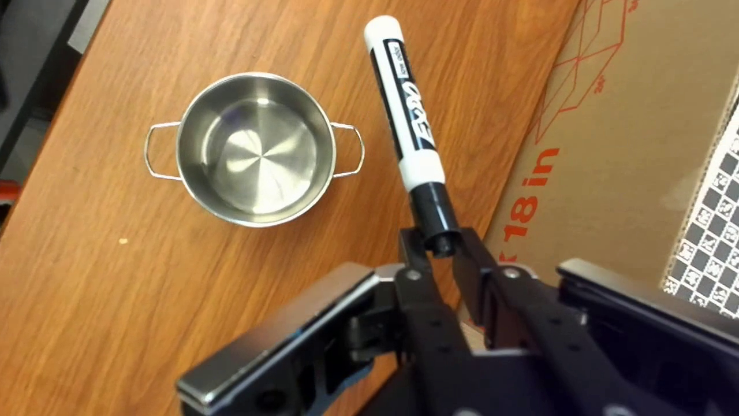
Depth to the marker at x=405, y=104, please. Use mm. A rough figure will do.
184 mm

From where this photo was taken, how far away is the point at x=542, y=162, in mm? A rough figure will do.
337 mm

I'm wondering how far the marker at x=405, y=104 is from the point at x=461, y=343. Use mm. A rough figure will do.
118 mm

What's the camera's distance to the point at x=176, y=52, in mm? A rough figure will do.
307 mm

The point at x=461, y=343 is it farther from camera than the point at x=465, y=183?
No

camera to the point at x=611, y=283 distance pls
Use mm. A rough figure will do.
120 mm

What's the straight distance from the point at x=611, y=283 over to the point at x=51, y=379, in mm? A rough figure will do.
359 mm

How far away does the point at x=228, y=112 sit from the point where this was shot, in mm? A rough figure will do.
298 mm

